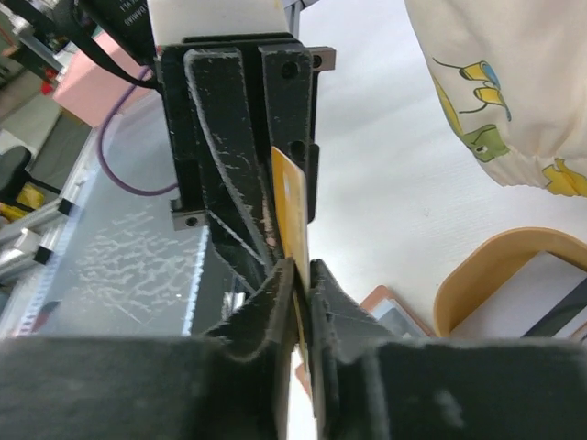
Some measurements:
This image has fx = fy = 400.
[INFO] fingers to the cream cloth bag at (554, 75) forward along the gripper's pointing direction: 0.043 m
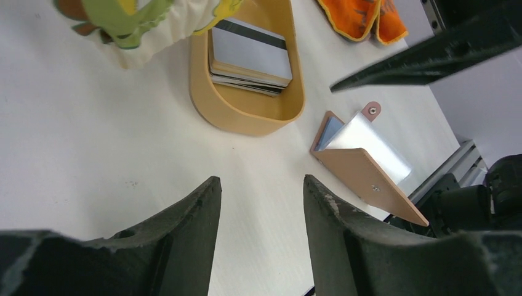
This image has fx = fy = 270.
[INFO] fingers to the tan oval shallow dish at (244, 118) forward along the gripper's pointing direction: 0.077 m
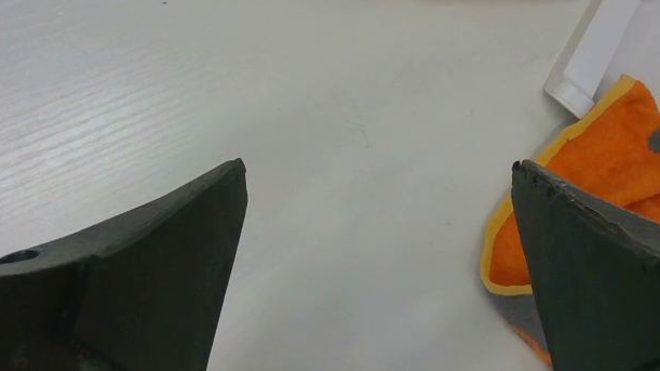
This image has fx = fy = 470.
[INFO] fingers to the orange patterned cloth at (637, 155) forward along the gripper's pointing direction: 0.105 m
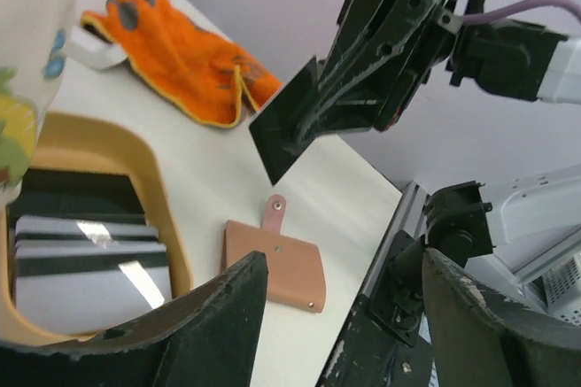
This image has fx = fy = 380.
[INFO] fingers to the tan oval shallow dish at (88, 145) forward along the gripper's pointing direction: 0.166 m
